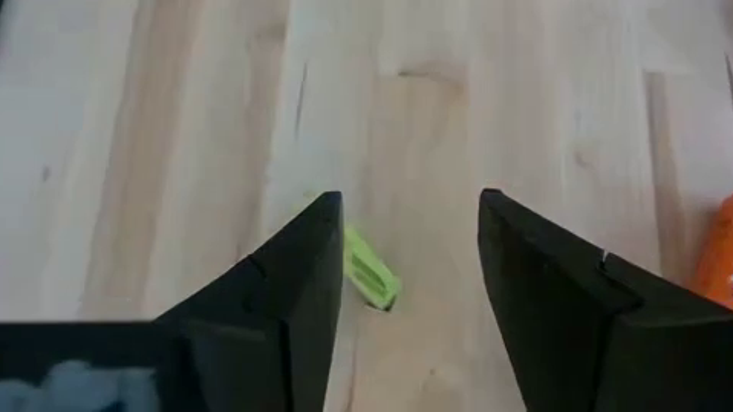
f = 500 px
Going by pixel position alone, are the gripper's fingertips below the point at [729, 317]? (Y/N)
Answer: N.
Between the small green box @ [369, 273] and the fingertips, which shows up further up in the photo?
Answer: The fingertips.
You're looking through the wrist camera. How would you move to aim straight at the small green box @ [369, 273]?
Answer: 1.3 centimetres left; 5.9 centimetres down.
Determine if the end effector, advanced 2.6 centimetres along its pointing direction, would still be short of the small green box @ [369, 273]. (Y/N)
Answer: Y.
